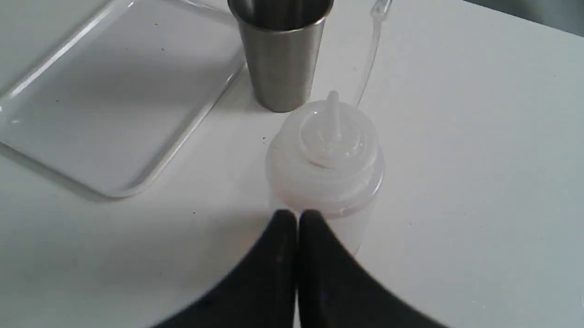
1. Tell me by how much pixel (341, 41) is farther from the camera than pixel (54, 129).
~0.095 m
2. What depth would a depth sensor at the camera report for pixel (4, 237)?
~0.361 m
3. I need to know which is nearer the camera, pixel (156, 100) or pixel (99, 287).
Pixel (99, 287)
